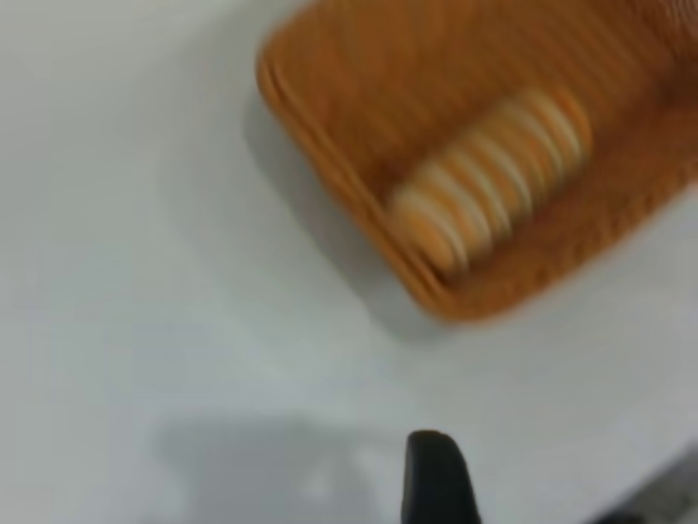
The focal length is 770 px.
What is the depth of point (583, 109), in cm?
50.2
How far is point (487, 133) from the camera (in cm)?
45.0
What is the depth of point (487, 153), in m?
0.444
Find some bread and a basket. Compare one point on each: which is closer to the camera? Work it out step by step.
Bread: pixel (484, 177), depth ≈ 44.0 cm
Basket: pixel (370, 89), depth ≈ 49.5 cm
Compare the depths: 44.0 < 49.5
Answer: bread
